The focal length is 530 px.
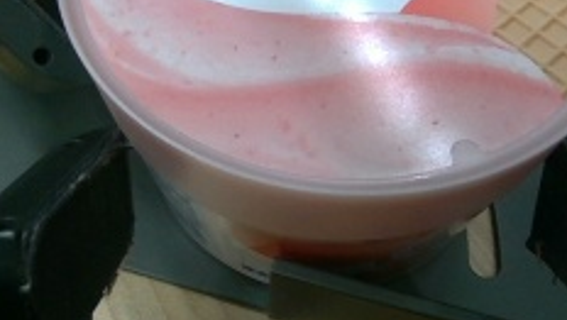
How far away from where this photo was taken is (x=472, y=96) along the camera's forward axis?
66mm

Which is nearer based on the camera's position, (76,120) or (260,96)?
(260,96)

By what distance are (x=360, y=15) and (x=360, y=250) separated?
3.6 centimetres

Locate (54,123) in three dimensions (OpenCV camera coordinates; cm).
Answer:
(-6.6, -1.1, 15.3)

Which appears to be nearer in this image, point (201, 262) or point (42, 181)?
point (42, 181)

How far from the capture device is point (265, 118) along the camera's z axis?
6.6 cm

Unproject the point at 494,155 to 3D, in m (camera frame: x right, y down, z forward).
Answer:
(0.025, -0.001, 0.064)

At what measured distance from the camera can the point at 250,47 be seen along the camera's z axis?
7.0 cm

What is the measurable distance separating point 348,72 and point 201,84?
1.9 centimetres

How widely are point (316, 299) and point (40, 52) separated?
0.233 feet

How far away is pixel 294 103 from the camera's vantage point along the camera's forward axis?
0.066m

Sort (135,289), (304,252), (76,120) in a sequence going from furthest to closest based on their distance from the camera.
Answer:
(76,120)
(135,289)
(304,252)

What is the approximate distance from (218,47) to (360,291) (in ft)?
0.162

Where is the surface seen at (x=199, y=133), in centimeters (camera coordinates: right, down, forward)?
(-1.0, -0.3, 6.5)

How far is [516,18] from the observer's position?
0.071 metres

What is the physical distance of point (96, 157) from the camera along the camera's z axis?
77 millimetres

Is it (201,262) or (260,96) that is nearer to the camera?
(260,96)

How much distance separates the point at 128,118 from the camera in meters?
0.068

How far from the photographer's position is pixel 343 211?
6.7 cm

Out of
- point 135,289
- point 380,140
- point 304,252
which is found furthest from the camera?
point 135,289

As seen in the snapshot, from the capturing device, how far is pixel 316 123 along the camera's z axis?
0.065 metres

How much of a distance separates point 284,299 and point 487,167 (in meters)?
0.056
